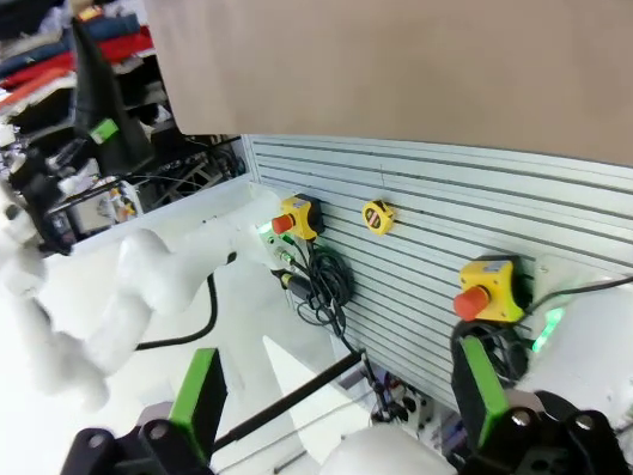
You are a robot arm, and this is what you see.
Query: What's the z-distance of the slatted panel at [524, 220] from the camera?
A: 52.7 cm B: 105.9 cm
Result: A: 52.7 cm
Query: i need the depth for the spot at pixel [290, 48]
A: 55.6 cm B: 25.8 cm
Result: A: 55.6 cm
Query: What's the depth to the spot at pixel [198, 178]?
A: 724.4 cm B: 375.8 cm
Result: B: 375.8 cm
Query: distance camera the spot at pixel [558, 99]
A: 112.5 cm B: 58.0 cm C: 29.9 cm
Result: C: 29.9 cm
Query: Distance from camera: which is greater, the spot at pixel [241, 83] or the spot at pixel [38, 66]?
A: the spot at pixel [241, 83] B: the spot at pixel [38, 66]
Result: B: the spot at pixel [38, 66]
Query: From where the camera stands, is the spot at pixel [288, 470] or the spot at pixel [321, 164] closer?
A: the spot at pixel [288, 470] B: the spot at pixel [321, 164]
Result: B: the spot at pixel [321, 164]
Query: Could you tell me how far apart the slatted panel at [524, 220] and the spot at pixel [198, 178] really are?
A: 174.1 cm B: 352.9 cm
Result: B: 352.9 cm
